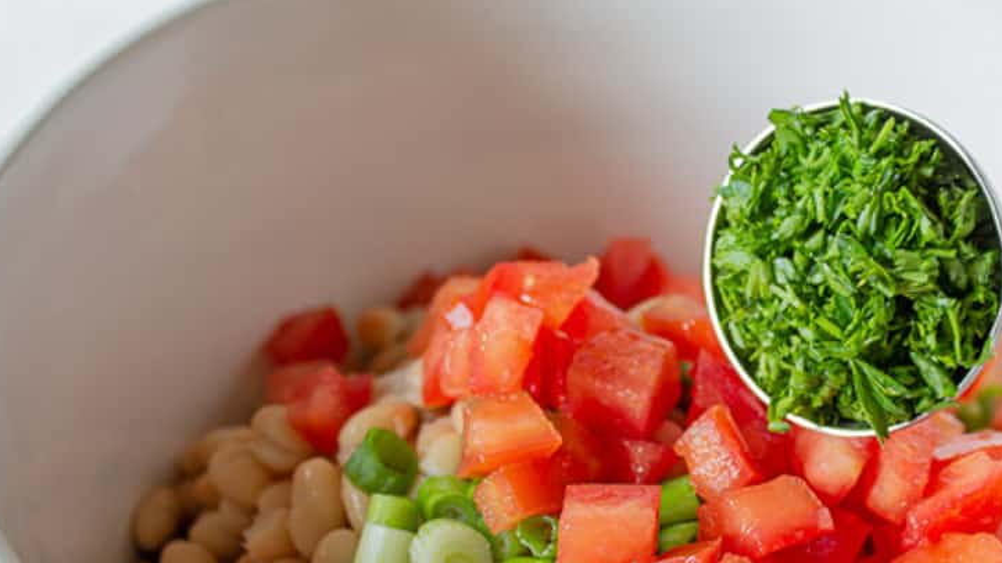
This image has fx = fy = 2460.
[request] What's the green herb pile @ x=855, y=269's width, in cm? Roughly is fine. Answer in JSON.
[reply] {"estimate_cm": 4}
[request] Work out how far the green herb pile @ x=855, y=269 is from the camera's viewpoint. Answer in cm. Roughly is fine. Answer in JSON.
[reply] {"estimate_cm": 34}
